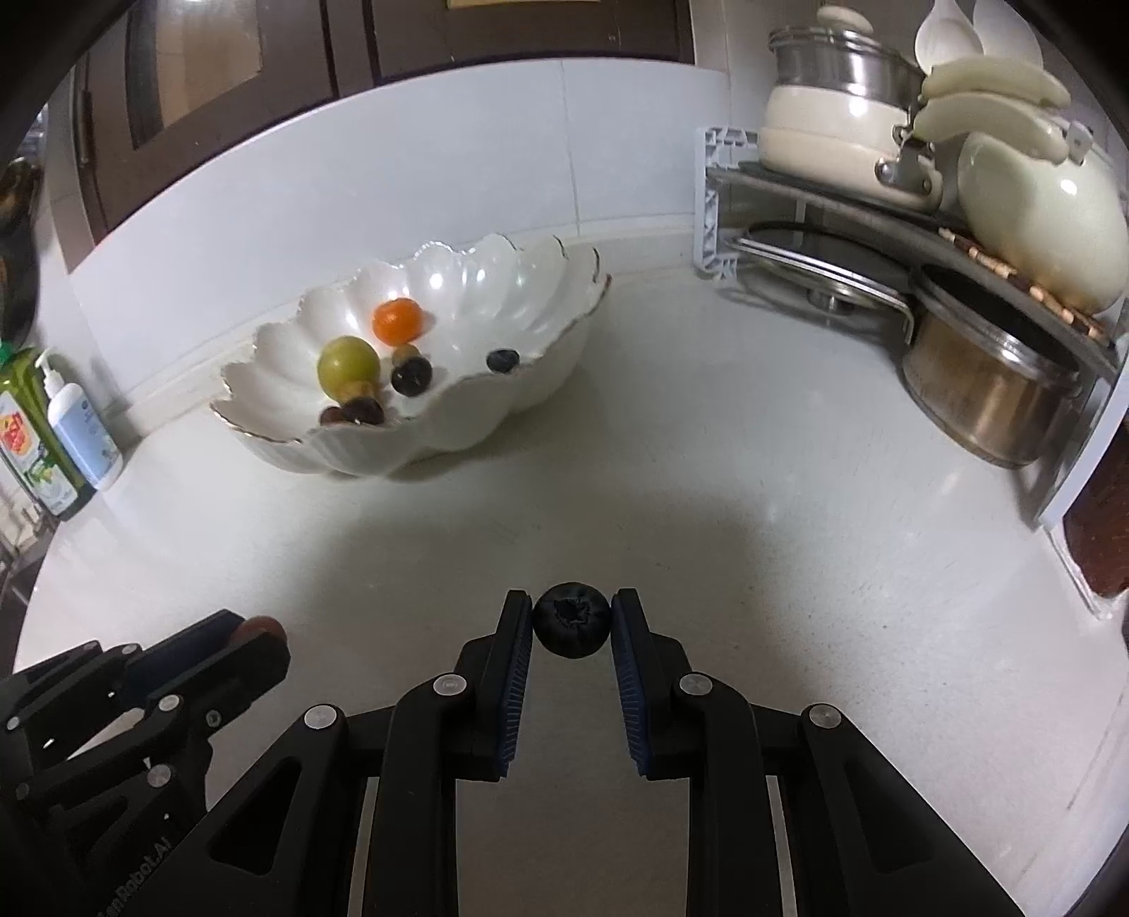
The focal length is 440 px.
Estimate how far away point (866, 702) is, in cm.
12.9
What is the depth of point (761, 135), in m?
0.260
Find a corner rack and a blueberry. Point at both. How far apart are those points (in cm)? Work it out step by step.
Corner rack: pixel (871, 216), depth ≈ 19.7 cm
Blueberry: pixel (571, 627), depth ≈ 11.4 cm
Offset in the image plane ≈ 29.6 cm
Depth offset = 19.7 - 11.4 = 8.3 cm
Distance = √(offset in the image plane² + depth offset²) = √(29.6² + 8.3²) = 30.7 cm
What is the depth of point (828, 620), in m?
0.158
